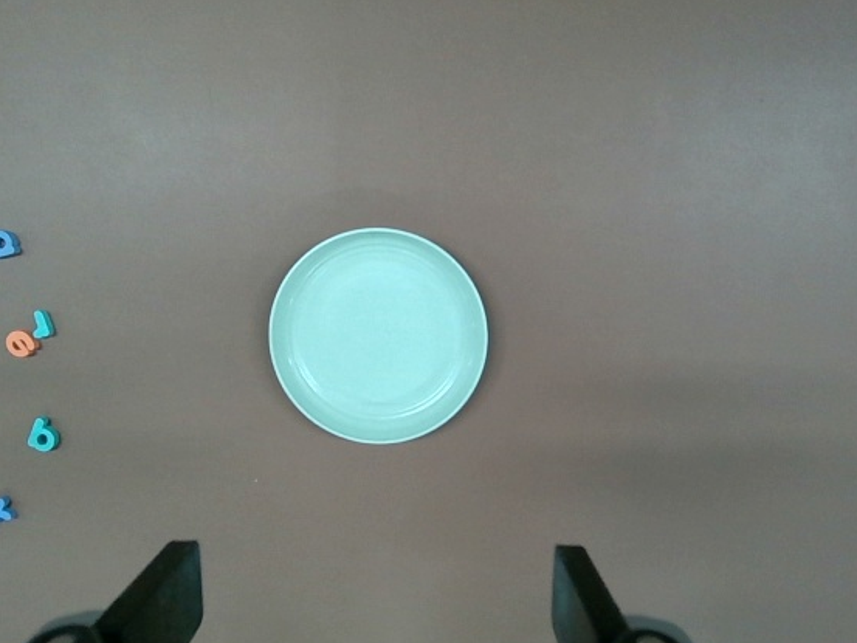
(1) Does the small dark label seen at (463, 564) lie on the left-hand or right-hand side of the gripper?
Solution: This image doesn't seem to have a small dark label in it.
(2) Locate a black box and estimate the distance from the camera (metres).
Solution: I can't find the black box in this picture.
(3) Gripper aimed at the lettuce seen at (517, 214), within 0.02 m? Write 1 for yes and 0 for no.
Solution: I can't spot any lettuce.
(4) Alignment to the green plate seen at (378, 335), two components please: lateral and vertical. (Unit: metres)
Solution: That's 0.026 m to the left and 0.017 m up.
